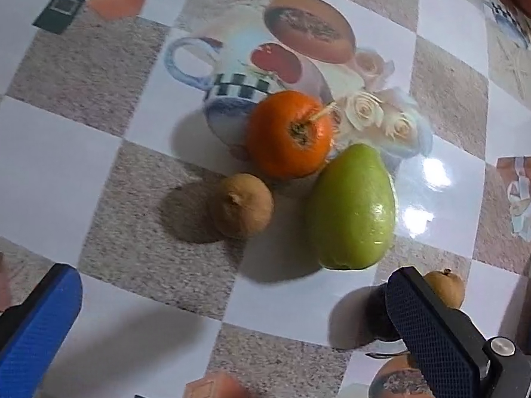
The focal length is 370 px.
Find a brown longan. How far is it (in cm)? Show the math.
Position in the image: (242, 205)
Endpoints: (234, 238), (250, 174)
Size in pixels = √((250 - 234)² + (238 - 174)²) = 66 px
Physical size ≈ 2.6 cm
Distance = focal length × physical size / size in pixels = 370 × 2.6 / 66 = 14.6 cm
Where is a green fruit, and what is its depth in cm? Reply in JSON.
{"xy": [353, 208], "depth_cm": 13.4}
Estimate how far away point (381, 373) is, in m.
0.154
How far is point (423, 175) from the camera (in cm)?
18.2
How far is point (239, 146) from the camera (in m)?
0.168
